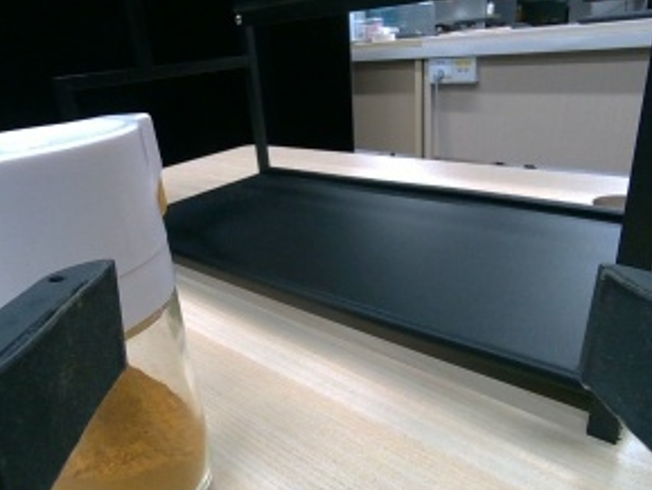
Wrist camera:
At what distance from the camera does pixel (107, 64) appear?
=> about 135.4 centimeters
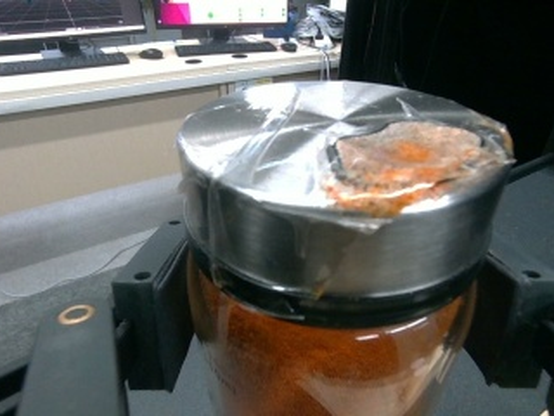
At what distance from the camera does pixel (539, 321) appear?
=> about 7.1 centimeters
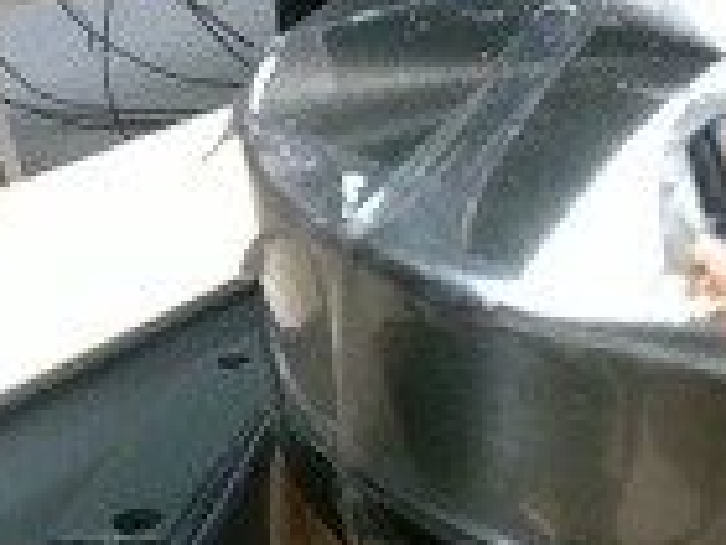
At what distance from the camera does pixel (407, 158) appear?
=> about 6.5 centimeters
